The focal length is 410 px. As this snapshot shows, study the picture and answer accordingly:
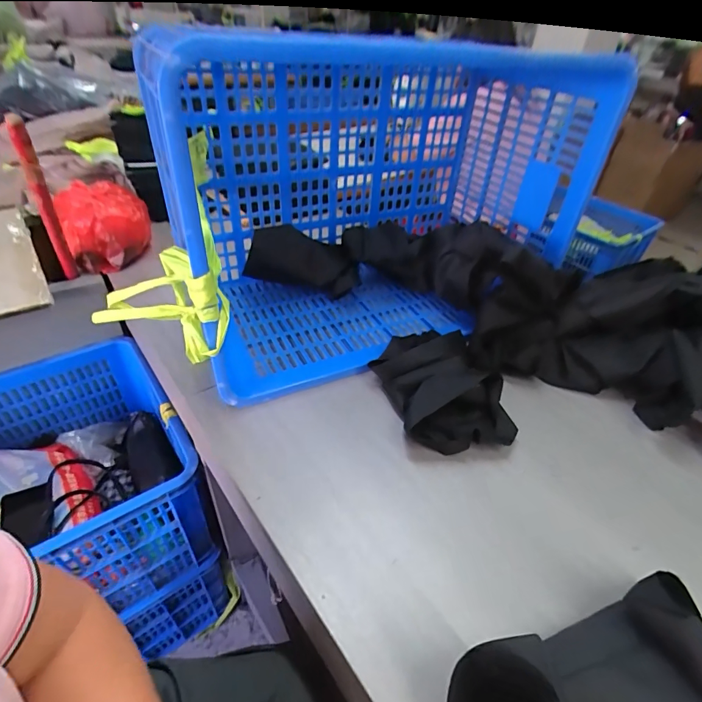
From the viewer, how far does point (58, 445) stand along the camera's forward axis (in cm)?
85.8

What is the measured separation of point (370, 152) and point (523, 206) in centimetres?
30.4

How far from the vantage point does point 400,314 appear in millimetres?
766

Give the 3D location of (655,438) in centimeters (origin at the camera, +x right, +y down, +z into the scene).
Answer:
(43.5, 12.5, 58.6)

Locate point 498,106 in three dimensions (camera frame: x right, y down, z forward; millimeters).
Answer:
(261, -435, 730)

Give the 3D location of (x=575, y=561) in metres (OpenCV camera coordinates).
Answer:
(0.239, 0.224, 0.438)

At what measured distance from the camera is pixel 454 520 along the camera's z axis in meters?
0.470

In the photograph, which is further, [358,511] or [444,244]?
[444,244]

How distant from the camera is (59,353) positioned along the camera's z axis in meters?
0.796

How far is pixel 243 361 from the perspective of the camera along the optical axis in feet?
2.041

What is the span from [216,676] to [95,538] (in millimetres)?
285

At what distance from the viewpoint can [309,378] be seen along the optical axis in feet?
1.997

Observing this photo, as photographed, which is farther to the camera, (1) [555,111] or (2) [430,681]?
(1) [555,111]

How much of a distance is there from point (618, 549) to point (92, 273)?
3.109ft

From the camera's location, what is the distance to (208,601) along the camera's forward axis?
0.938 m

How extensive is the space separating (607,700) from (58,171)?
127.7 cm

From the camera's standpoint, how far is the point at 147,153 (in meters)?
0.796

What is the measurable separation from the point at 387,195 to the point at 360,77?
225 millimetres

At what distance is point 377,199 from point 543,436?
552 mm

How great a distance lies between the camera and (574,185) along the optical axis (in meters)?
0.643

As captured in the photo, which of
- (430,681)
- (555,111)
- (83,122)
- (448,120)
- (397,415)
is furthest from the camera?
(83,122)

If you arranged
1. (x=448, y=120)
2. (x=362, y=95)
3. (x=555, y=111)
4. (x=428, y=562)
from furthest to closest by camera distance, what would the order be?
(x=448, y=120), (x=362, y=95), (x=555, y=111), (x=428, y=562)

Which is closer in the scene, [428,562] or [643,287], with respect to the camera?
[428,562]
